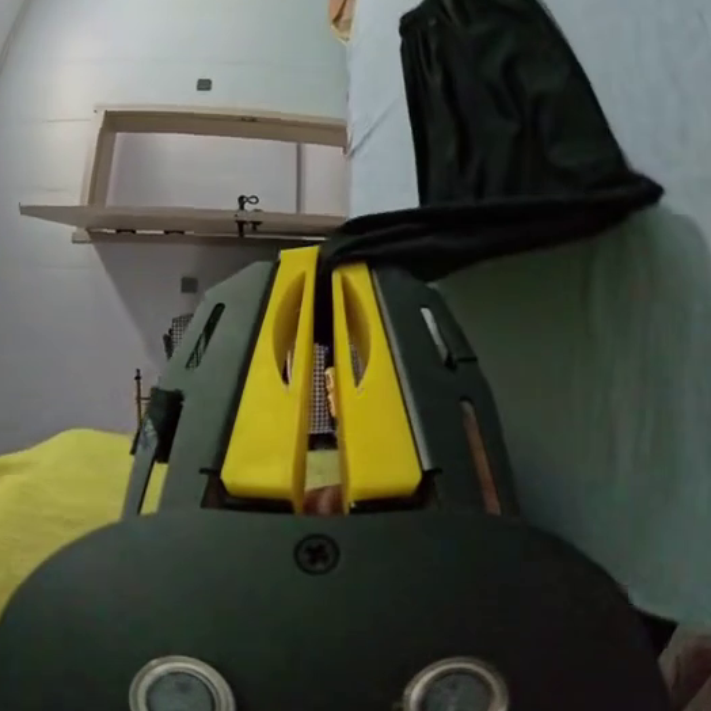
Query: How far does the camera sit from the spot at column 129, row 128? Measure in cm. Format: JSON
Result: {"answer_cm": 248.0}
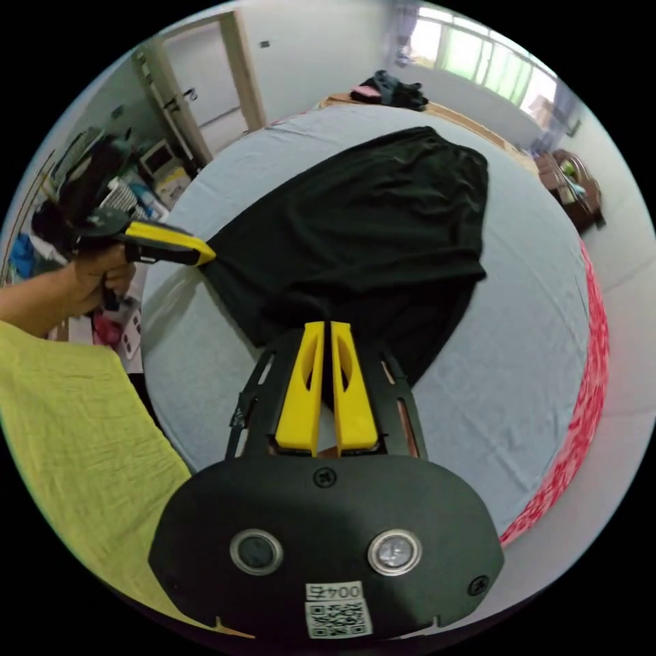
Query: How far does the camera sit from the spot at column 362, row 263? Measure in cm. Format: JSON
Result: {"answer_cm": 26.8}
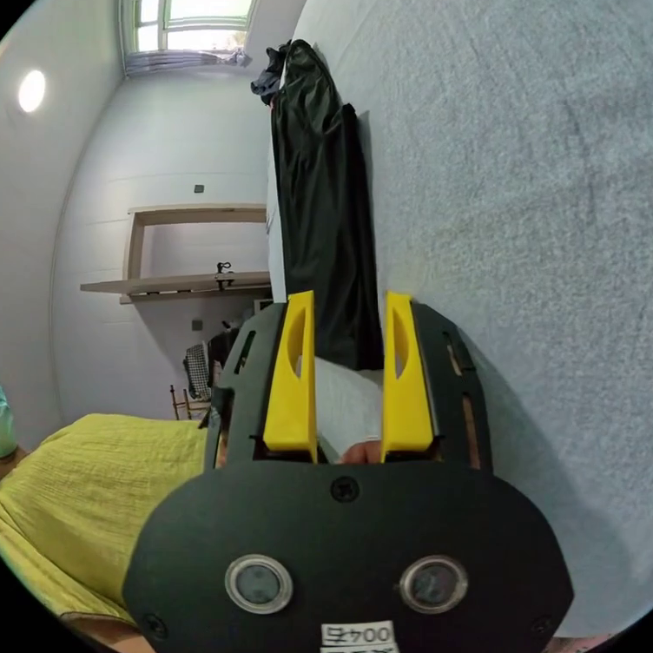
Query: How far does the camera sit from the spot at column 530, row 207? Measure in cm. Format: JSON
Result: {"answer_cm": 8.5}
